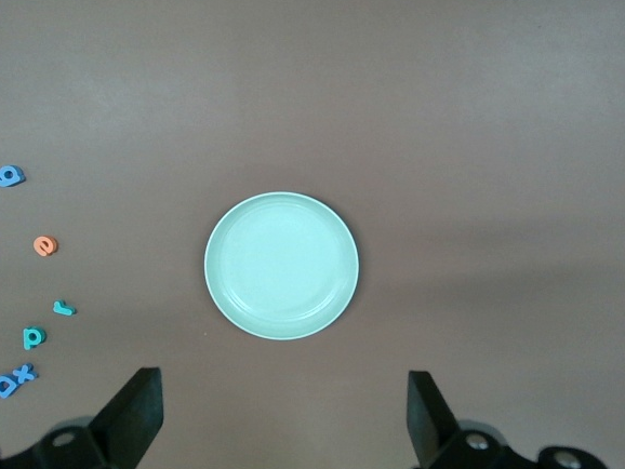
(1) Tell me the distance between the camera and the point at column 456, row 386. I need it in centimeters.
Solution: 59.7 cm
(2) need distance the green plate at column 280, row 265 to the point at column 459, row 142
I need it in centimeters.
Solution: 28.1 cm
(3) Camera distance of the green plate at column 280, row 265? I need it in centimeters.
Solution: 56.1 cm
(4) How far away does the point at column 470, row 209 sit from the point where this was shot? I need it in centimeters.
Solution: 54.6 cm
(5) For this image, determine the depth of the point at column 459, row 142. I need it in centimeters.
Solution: 52.9 cm
